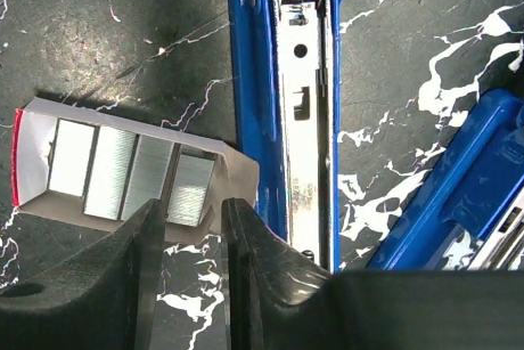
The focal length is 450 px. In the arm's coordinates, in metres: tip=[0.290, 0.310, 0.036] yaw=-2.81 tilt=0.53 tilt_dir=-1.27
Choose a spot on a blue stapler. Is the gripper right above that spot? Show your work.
Blue stapler: at (283, 0)
Going straight down, the gripper lands at: (193, 195)
Gap right in the picture ≈ 0.025 m
Gap up in the picture ≈ 0.066 m
Picture right, in the arm's axes = (cos(yaw), sin(yaw)) = (cos(-2.81), sin(-2.81)) = (-0.946, -0.326)
Picture up, in the arm's axes = (-sin(yaw), cos(yaw)) = (0.326, -0.946)
Move = gap right * picture right + gap up * picture up = 0.025 * (-0.946, -0.326) + 0.066 * (0.326, -0.946) = (-0.002, -0.071) m
New position = tip + move = (0.290, 0.310) + (-0.002, -0.071) = (0.288, 0.239) m
Distance to move = sqrt((-0.002)^2 + (-0.071)^2) = 0.071 m
Lined up (within 0.02 m)? 0.071 >= 0.02, so no
